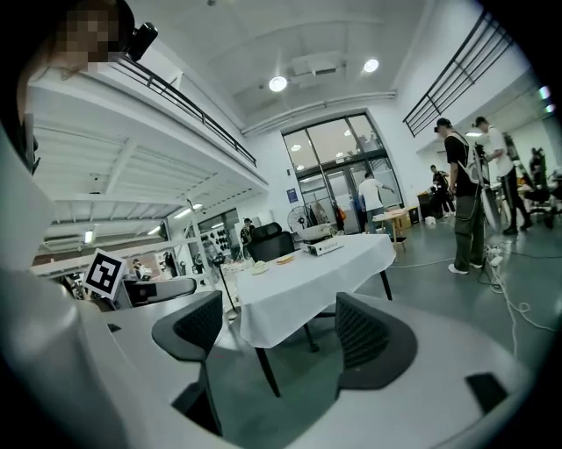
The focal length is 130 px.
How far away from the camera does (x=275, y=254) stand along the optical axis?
139.6cm

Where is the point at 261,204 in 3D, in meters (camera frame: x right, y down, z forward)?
(-0.572, -0.785, 4.597)

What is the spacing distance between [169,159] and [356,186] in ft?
16.68

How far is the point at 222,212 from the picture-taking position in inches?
204.04

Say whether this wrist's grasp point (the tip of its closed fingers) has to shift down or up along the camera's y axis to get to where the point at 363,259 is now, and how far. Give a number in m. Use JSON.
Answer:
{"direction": "down", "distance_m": 0.143}

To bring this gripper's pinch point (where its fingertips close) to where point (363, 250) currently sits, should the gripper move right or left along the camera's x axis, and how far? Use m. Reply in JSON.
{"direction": "right", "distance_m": 0.550}

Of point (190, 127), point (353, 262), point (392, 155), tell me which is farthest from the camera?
point (392, 155)

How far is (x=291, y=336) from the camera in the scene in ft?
3.40

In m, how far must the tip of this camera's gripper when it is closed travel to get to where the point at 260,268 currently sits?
0.88

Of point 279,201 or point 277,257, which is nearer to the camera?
point 277,257

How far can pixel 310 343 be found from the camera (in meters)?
0.82

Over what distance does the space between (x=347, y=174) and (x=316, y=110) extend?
8.706ft

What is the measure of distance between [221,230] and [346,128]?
6.42 metres

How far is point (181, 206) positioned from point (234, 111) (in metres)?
4.38

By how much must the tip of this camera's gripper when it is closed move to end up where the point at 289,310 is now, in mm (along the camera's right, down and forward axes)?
(62, 334, 454)

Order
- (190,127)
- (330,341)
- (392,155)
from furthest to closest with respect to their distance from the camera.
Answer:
(392,155)
(190,127)
(330,341)

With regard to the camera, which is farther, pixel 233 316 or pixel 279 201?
pixel 279 201

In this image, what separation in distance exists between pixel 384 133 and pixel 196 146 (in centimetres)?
565.6

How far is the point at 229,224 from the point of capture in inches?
205.93

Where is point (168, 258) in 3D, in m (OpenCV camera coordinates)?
(-1.459, 0.416, 1.460)

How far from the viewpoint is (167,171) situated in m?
1.96

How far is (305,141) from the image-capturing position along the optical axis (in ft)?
14.60

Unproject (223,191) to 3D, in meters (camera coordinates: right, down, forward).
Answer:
(-1.717, -1.131, 3.983)

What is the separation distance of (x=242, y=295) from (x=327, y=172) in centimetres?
470.3

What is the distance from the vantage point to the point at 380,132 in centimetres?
347.0

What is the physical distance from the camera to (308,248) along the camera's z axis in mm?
1045

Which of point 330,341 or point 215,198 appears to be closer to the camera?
point 330,341
